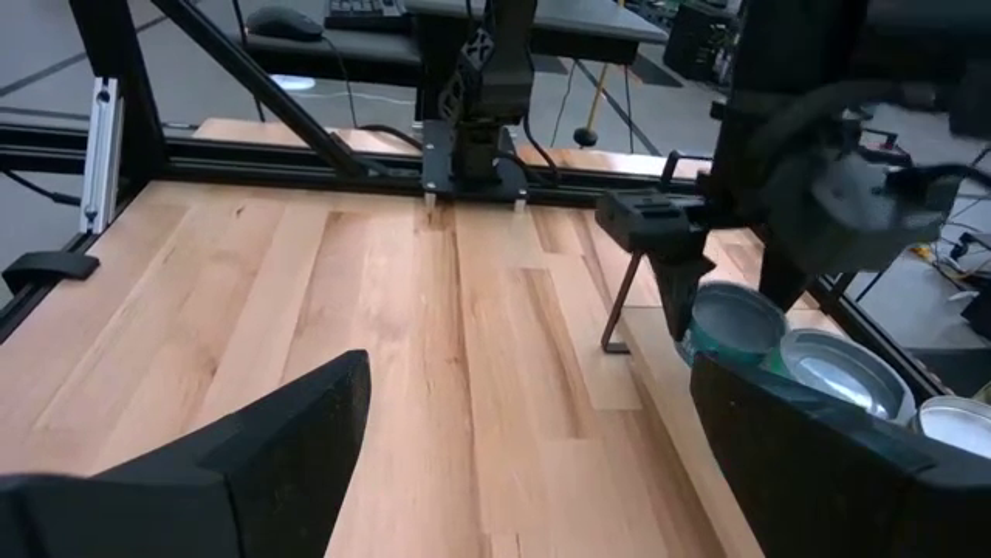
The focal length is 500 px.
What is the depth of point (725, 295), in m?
0.339
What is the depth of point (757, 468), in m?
0.090
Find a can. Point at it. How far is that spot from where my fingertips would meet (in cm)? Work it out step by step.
Where the fingertips would meet: at (542, 367), depth ≈ 10.9 cm
Can: at (737, 326), depth ≈ 32.4 cm
Ahead = object depth - fingertip depth = 32.4 - 10.9 = 21.5 cm
Right of the fingertips ≈ 14.8 cm
Down from the fingertips ≈ 1.0 cm
Distance = √(ahead² + right² + down²) = √(21.5² + 14.8² + 1.0²) = 26.1 cm
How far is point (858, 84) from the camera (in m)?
0.220
